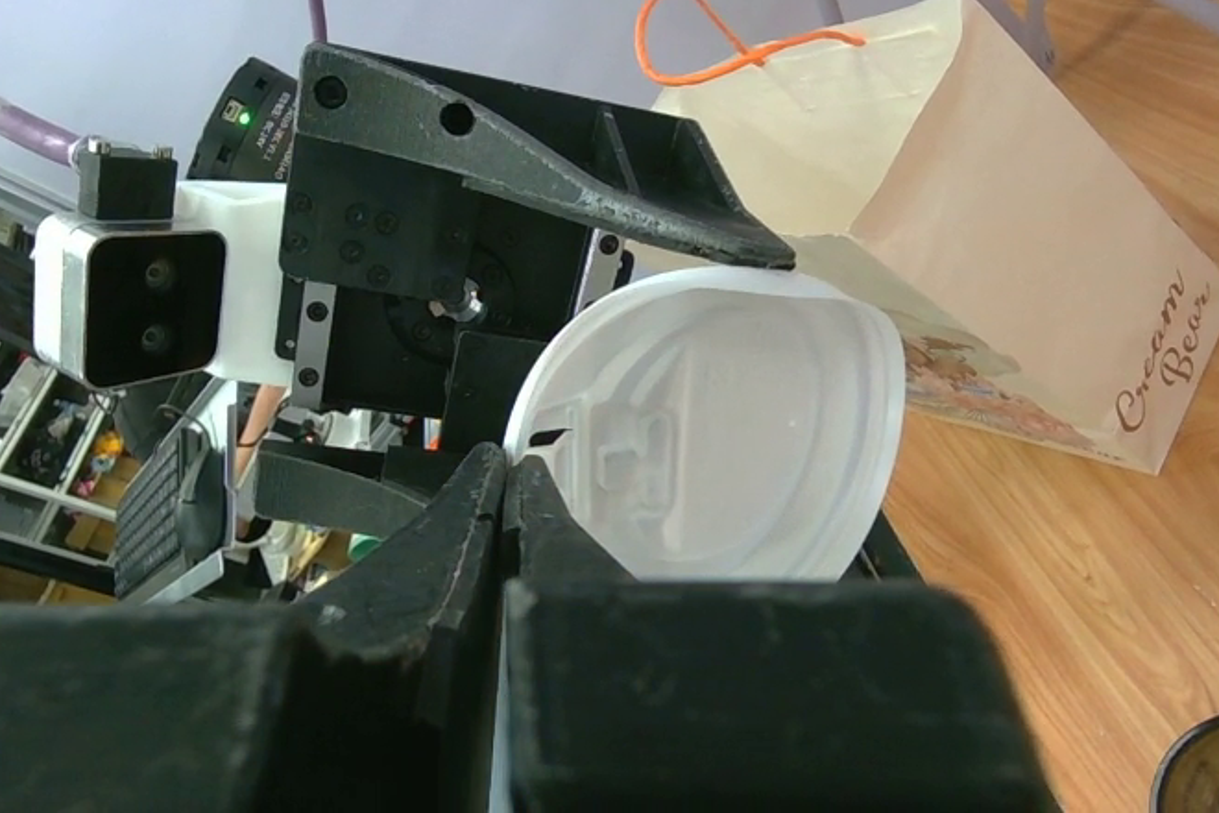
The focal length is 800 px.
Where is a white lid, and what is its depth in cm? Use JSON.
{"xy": [713, 383], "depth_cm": 16.8}
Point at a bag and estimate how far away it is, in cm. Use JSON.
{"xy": [904, 146], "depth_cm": 30.9}
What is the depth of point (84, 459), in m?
3.748
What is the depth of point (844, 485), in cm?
17.9
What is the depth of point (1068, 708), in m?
0.414
